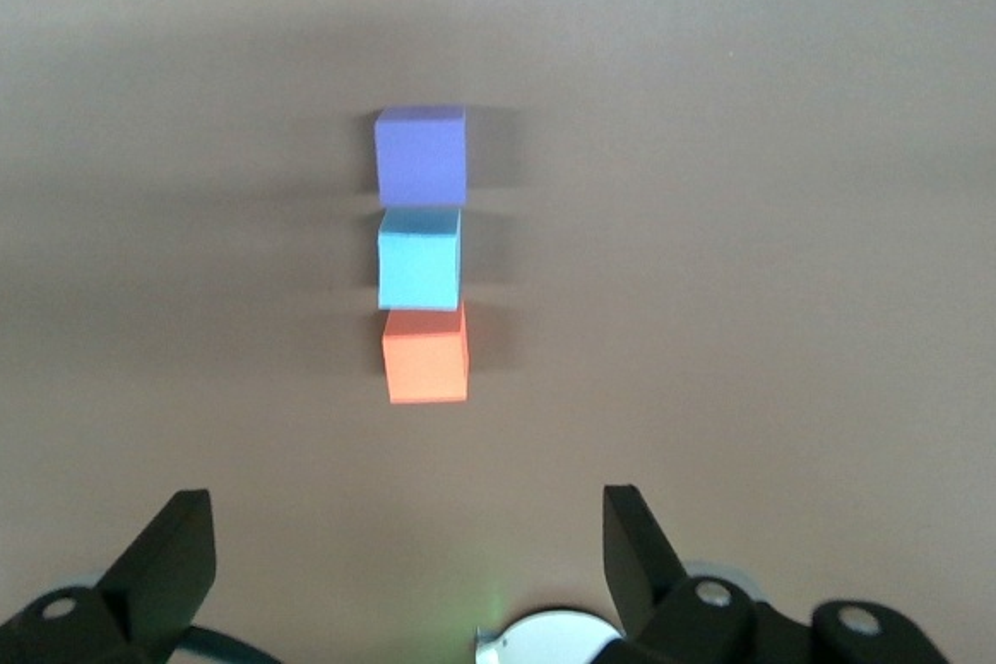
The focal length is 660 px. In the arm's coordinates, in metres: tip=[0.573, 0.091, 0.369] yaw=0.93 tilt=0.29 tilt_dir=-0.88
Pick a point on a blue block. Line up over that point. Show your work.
Blue block: pixel (420, 240)
Where the gripper would land: (464, 166)
Offset right in the image ≈ -0.032 m
Offset up in the image ≈ -0.055 m
Image right, in the arm's axes = (cos(yaw), sin(yaw)) = (cos(0.93), sin(0.93)) = (0.598, 0.802)
Image up, in the arm's axes = (-sin(yaw), cos(yaw)) = (-0.802, 0.598)
Move = offset right × image right + offset up × image up = -0.032 × (0.598, 0.802) + (-0.055) × (-0.802, 0.598) = (0.025, -0.059) m
Target = tip + move = (0.573, 0.091) + (0.025, -0.059) = (0.598, 0.032) m
Distance to move = √(0.025² + (-0.059)²) = 0.064 m
Lined up to begin with (within 0.02 m)? 0.064 ≥ 0.02, so no
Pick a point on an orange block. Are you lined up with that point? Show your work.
Orange block: pixel (423, 339)
Where the gripper would land: (464, 166)
Offset right in the image ≈ -0.032 m
Offset up in the image ≈ -0.140 m
Image right, in the arm's axes = (cos(yaw), sin(yaw)) = (cos(0.93), sin(0.93)) = (0.598, 0.802)
Image up, in the arm's axes = (-sin(yaw), cos(yaw)) = (-0.802, 0.598)
Move = offset right × image right + offset up × image up = -0.032 × (0.598, 0.802) + (-0.140) × (-0.802, 0.598) = (0.093, -0.109) m
Target = tip + move = (0.573, 0.091) + (0.093, -0.109) = (0.666, -0.018) m
Distance to move = √(0.093² + (-0.109)²) = 0.143 m
Lined up (within 0.02 m)? 0.143 ≥ 0.02, so no
